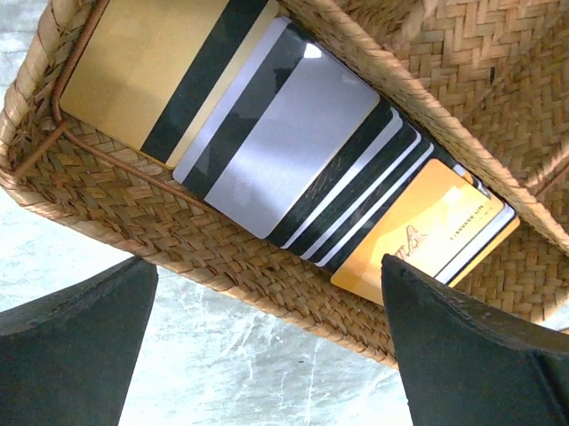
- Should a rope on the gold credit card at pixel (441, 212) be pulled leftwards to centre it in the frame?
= yes
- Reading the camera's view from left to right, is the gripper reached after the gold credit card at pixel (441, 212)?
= no
